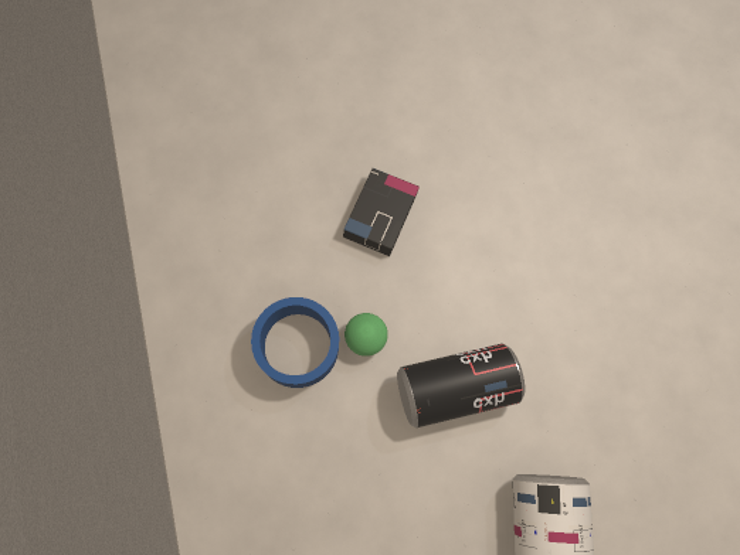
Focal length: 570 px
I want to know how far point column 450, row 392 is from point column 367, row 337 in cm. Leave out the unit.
10.3
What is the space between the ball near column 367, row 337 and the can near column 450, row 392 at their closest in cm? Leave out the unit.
2.8
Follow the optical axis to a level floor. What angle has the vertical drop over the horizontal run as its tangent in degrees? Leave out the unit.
74
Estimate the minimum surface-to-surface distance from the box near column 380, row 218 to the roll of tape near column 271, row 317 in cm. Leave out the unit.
9.6
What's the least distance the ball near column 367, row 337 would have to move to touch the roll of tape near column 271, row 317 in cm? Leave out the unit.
0.7
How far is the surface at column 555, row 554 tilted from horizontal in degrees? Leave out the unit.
19
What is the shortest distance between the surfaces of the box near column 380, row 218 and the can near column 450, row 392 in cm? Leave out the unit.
13.4
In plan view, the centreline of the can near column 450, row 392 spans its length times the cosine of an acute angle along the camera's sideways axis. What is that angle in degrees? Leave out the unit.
14
